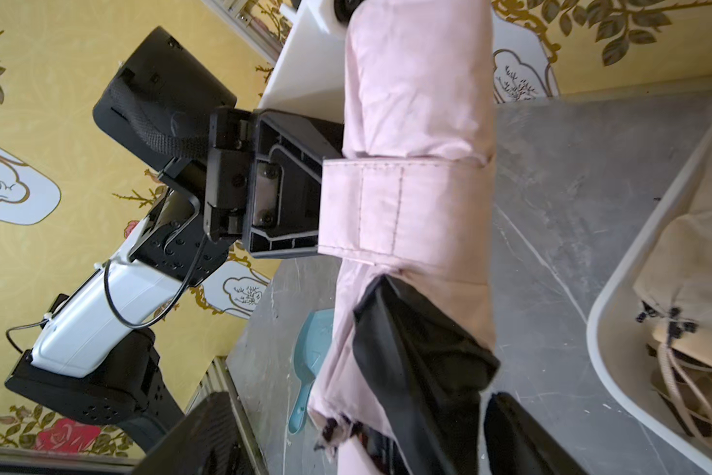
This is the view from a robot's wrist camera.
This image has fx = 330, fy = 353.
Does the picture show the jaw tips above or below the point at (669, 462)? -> above
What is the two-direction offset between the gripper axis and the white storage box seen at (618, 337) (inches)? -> right 7.3 in; down 3.3 in
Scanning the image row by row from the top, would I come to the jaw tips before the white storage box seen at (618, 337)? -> no
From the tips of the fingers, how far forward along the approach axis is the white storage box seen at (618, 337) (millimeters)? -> 113 mm
